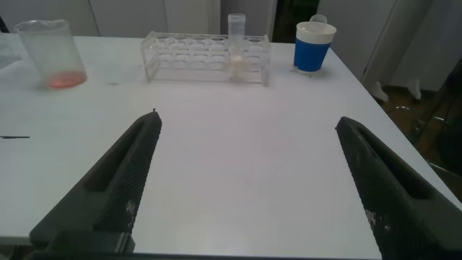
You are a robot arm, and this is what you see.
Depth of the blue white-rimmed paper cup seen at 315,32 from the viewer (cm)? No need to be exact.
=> 46cm
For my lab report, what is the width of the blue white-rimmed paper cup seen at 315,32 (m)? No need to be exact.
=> 0.07m
